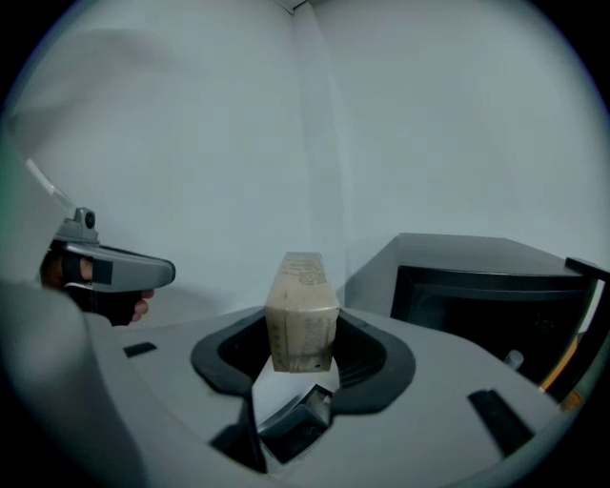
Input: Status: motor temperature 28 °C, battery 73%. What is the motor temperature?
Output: 28 °C
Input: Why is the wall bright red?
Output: The wall isn't red; it is a pale grey-white.
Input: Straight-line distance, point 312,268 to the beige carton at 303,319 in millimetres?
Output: 53 mm
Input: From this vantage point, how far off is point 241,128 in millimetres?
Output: 309 mm
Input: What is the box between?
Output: The box is between the two dark gripper fingers.
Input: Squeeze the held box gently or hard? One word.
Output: Gently
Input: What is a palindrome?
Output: A palindrome is a word or phrase that reads the same forwards and backwards.
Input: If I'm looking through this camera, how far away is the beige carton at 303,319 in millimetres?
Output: 81 mm
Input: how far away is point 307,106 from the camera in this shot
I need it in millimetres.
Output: 477 mm
